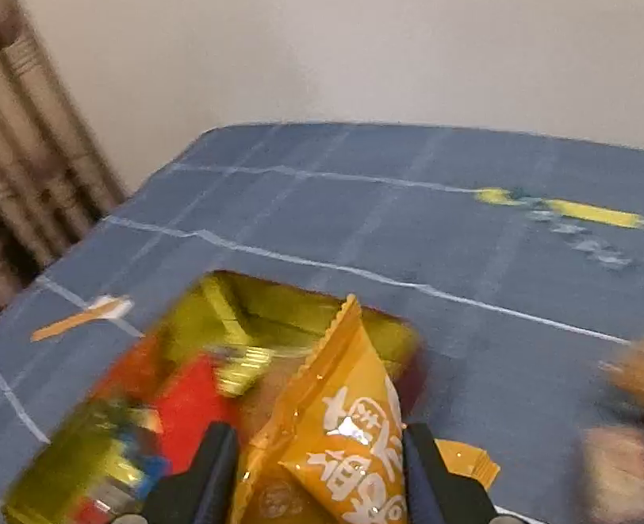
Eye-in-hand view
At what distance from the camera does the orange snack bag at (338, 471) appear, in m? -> Roughly 0.100 metres
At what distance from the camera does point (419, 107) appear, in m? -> Roughly 0.521 metres
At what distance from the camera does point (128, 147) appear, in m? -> Roughly 0.987 metres
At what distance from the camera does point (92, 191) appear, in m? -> Roughly 1.091 metres
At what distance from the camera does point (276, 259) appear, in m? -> Roughly 0.424 metres
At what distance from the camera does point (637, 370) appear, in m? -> Roughly 0.200 metres
